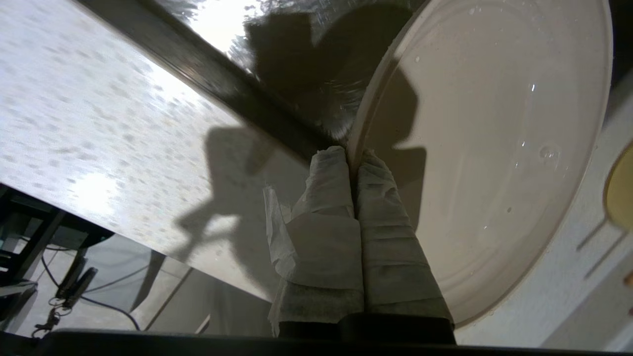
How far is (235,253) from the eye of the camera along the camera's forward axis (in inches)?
8.37

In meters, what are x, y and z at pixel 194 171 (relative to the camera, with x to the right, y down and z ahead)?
(-0.072, -0.004, 0.186)

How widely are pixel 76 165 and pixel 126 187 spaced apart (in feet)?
0.084

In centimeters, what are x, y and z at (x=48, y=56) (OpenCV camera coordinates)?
(-12.5, -5.7, 14.7)

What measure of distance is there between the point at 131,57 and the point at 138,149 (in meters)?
0.047

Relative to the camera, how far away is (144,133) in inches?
6.71

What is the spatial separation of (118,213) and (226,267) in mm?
74

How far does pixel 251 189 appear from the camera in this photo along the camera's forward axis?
0.651ft

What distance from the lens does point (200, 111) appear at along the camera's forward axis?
174 mm

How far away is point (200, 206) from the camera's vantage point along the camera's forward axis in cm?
19.4

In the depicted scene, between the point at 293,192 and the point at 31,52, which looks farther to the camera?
the point at 293,192

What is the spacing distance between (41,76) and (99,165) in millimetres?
48

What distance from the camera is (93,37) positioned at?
0.149 metres

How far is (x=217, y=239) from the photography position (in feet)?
0.676

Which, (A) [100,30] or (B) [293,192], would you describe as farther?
(B) [293,192]

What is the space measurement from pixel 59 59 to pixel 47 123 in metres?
0.032

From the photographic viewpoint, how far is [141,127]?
169mm

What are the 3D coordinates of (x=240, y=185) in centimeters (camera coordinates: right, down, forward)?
(-4.7, 0.4, 19.6)

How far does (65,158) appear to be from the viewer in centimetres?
16.4
